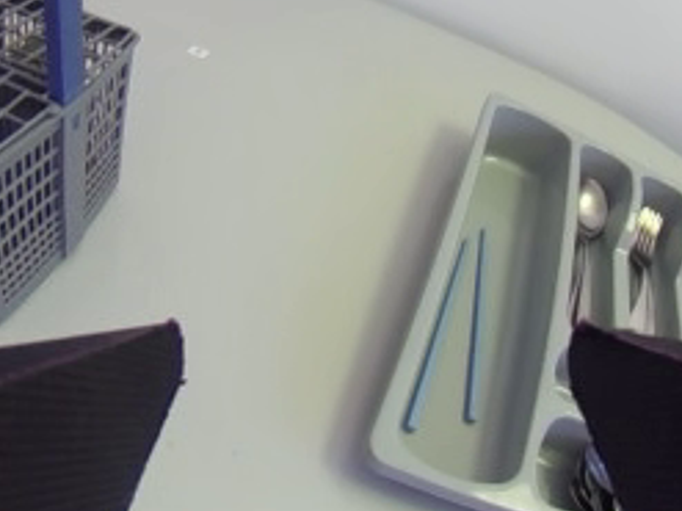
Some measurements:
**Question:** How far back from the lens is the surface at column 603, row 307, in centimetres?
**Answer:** The camera is 44.7 centimetres from the surface at column 603, row 307.

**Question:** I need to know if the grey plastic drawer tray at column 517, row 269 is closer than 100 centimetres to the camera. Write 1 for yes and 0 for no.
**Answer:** 1

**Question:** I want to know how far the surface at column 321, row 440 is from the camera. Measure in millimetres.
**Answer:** It's about 334 millimetres away.

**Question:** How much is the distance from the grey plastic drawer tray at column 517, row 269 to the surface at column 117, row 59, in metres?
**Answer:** roughly 0.322 metres

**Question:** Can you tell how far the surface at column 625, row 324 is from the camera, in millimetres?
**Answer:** 429 millimetres.

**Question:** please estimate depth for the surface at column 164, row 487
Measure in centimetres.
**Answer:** That's 29.1 centimetres.

